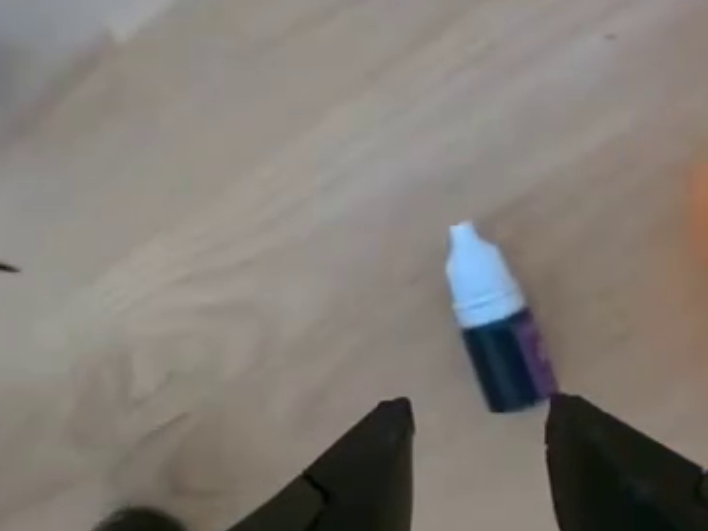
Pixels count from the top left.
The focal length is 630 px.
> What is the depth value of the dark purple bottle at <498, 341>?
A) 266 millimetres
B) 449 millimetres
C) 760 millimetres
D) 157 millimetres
D)
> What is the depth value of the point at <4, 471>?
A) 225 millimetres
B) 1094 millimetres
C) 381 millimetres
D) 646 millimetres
A)
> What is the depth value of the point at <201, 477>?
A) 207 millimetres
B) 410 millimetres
A)
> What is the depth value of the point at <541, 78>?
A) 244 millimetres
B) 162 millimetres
B)
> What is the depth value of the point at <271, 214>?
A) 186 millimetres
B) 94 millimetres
A)
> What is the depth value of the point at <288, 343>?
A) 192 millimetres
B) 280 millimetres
A)
